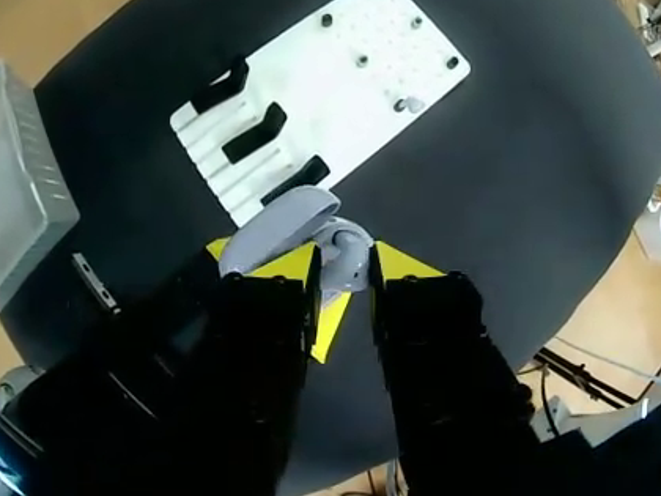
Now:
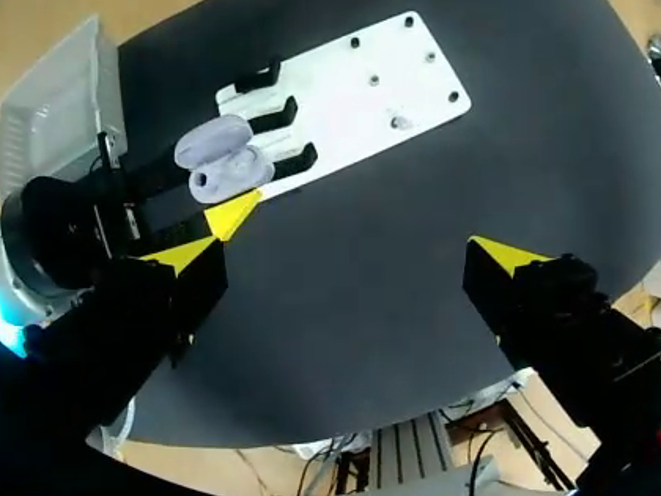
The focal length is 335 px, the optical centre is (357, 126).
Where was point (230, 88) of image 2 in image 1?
[187, 109]
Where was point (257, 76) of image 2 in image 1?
[214, 87]
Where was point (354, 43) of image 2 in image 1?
[326, 20]
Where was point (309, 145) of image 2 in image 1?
[314, 159]
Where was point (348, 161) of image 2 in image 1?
[357, 162]
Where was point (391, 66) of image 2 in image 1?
[376, 41]
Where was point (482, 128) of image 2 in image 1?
[485, 90]
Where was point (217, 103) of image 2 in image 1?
[175, 131]
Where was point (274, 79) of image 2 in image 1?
[241, 84]
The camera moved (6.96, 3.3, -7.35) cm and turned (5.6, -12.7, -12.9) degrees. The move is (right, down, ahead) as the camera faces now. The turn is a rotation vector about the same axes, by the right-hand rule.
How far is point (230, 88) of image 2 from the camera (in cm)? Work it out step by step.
Same point in image 1: (187, 109)
Lens distortion: too large to triangulate
Depth ≈ 42.1 cm
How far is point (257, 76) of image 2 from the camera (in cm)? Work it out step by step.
Same point in image 1: (214, 87)
Lens distortion: too large to triangulate
Depth ≈ 40.0 cm
